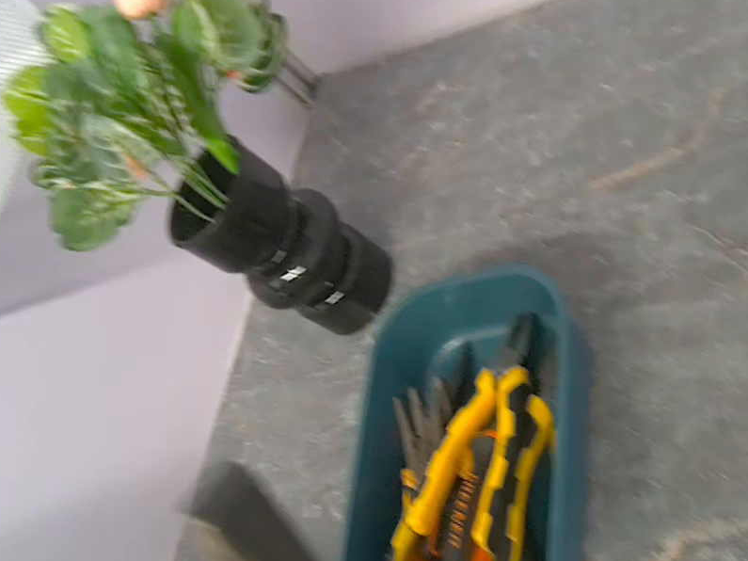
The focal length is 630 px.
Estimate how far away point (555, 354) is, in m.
0.441
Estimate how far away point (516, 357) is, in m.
0.446
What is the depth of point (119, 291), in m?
0.692
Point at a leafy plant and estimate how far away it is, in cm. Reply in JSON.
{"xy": [116, 109], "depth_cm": 42.7}
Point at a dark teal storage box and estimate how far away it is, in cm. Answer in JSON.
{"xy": [467, 310], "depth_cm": 47.8}
